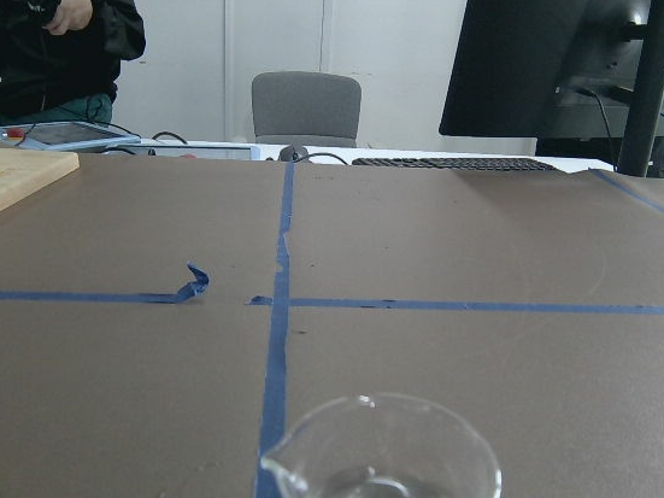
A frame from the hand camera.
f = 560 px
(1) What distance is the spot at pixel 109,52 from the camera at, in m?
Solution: 1.575
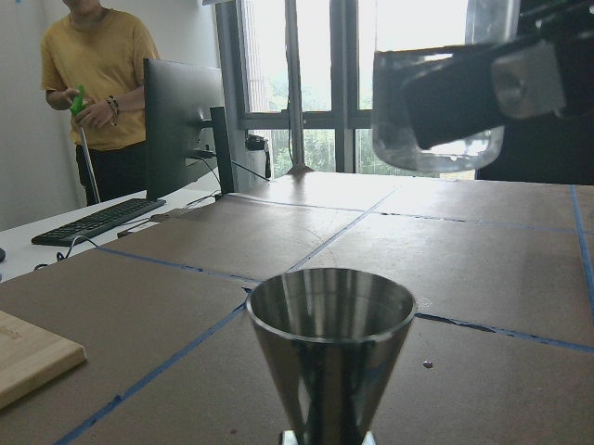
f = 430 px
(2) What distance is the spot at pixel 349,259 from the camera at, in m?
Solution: 0.708
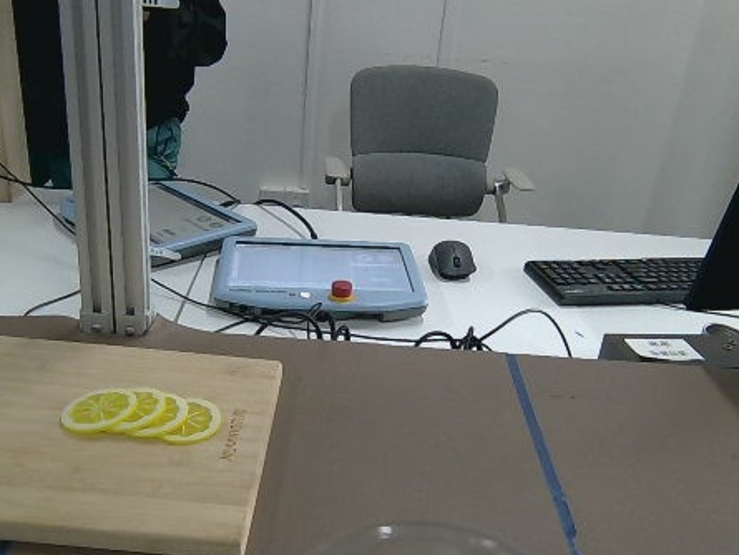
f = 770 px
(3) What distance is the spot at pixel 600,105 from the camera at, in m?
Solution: 2.644
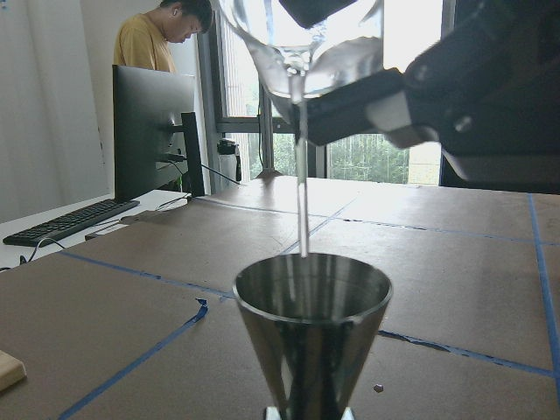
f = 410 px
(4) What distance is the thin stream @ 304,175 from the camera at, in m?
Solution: 0.210
